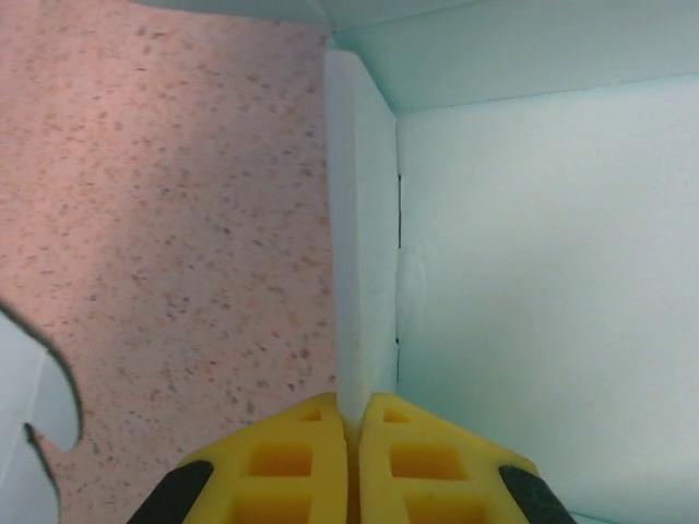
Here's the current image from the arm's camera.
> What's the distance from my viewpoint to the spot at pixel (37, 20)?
Approximately 0.199 m.
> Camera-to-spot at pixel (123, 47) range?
Estimated at 0.171 m.
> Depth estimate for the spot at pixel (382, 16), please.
The depth is 0.077 m.
